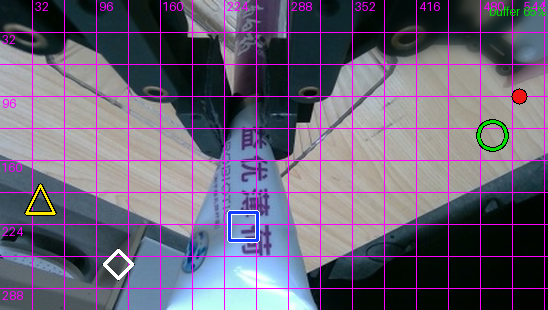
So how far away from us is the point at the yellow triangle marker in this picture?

Around 1.2 m.

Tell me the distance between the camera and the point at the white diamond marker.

Depth: 1.3 m.

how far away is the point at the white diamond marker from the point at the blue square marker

I'd say 1.5 m.

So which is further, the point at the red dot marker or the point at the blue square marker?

The point at the red dot marker is further away.

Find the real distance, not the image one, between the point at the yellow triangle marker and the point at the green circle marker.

1.6 m or so.

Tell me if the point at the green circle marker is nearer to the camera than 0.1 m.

no

